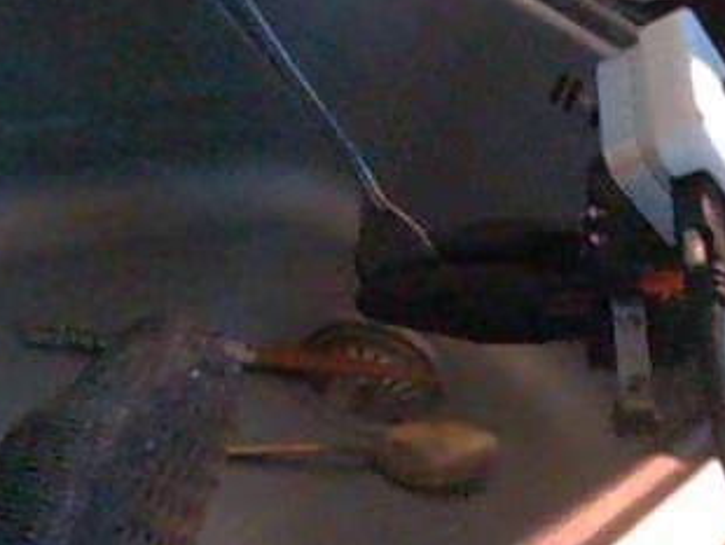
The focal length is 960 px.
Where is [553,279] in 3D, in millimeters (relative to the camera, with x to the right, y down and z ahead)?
(57, 2, 280)

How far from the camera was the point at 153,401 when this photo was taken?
0.269 feet

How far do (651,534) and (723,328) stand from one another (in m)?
0.051

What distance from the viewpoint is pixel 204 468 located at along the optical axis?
9.4cm

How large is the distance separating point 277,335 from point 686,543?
32.5cm

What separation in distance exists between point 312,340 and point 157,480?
43.2 cm

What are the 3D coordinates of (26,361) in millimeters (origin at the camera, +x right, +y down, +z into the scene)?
(-159, 43, 459)

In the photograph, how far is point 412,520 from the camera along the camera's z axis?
44.1 cm

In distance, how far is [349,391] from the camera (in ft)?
1.617

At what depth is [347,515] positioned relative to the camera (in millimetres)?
437

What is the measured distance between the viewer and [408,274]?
311 mm

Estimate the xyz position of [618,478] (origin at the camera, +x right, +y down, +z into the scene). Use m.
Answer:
(0.064, 0.051, 0.230)

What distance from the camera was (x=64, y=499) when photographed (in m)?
0.069

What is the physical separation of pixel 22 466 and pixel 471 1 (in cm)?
50.9

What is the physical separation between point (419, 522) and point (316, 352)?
0.112 meters

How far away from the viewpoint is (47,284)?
496 mm

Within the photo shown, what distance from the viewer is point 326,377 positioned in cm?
49.6
